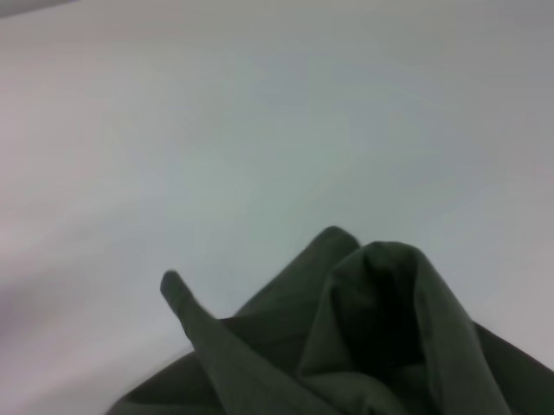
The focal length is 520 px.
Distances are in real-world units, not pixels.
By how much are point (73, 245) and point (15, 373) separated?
0.095 m

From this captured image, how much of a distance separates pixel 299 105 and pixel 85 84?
208 mm

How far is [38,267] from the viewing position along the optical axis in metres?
0.350

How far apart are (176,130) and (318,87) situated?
14.6 centimetres

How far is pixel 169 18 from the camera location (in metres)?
0.611

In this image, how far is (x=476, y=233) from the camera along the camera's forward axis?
37.7cm

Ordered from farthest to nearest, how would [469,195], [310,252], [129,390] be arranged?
[469,195] > [310,252] > [129,390]

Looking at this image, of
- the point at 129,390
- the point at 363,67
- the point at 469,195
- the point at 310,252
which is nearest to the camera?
the point at 129,390

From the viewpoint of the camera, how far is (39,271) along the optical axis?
348 mm

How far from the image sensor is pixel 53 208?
0.389 meters

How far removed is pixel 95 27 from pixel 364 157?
0.357 metres

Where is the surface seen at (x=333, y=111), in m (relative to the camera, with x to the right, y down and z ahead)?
(0.048, -0.090, 0.482)

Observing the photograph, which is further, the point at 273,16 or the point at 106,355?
the point at 273,16

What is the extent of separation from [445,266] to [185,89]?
0.973 ft

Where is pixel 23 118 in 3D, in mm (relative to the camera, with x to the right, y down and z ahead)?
(-227, -81, 467)

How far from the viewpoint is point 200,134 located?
1.497 ft

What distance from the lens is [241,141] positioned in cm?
45.0

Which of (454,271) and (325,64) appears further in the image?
(325,64)

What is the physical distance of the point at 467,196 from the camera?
1.325 feet

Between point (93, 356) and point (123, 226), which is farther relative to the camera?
point (123, 226)

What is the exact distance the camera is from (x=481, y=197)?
403 mm

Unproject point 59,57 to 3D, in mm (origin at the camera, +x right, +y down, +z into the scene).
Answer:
(-228, -157, 543)

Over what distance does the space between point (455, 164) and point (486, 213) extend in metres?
0.056
